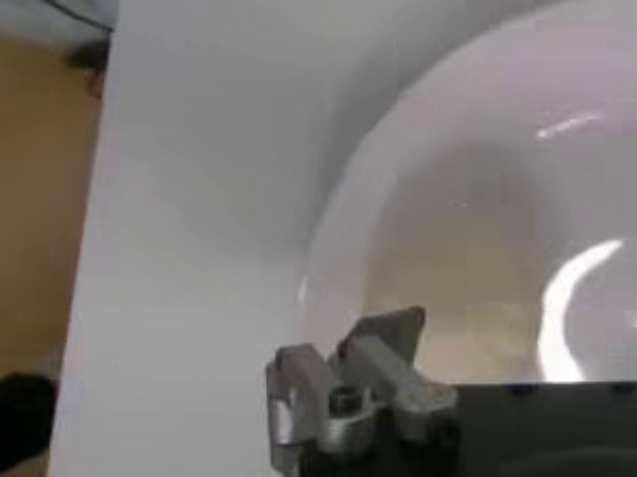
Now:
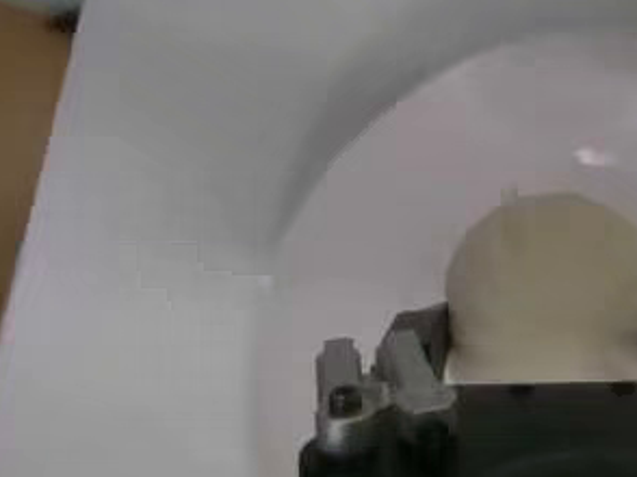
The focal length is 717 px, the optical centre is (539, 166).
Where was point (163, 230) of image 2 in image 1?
[199, 237]
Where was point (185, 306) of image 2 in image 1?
[226, 308]
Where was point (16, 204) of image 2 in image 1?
[53, 238]
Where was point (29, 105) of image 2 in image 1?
[56, 141]
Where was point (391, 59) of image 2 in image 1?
[401, 52]
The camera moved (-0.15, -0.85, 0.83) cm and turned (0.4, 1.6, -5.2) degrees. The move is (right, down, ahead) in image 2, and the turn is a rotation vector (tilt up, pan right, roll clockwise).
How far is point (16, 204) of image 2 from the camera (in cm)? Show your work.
Same point in image 1: (53, 238)
Lens distortion: too large to triangulate
Depth ≈ 104.1 cm
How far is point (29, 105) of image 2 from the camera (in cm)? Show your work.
Same point in image 1: (56, 141)
Lens distortion: too large to triangulate
Depth ≈ 103.8 cm
